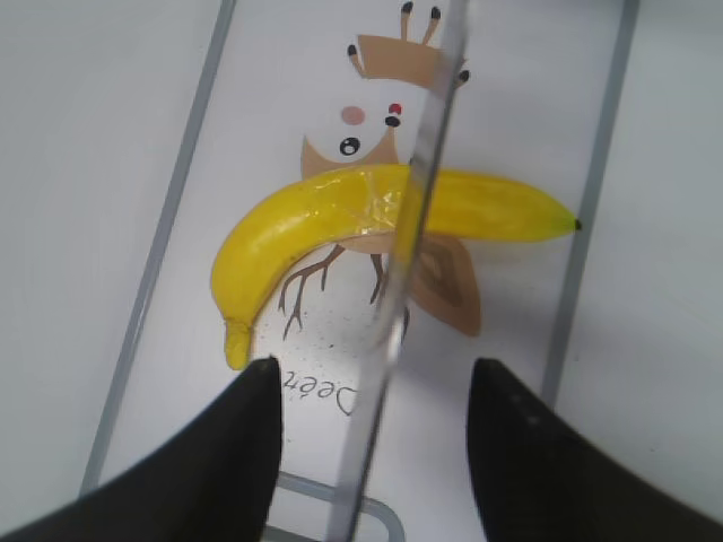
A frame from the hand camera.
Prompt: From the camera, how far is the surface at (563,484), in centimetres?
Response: 7.3 cm

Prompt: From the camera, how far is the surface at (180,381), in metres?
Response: 0.292 m

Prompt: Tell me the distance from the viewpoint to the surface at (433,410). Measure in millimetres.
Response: 284 mm

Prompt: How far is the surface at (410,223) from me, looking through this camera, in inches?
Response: 10.5 in

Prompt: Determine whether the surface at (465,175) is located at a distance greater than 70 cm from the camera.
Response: no

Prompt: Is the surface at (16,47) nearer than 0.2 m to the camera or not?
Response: no

